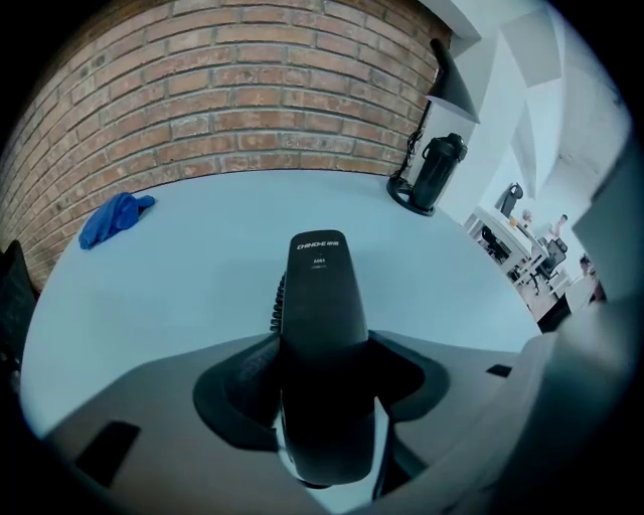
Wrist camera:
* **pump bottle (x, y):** Not found
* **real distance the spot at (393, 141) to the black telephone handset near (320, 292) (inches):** 25.0
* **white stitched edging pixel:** Not in the image
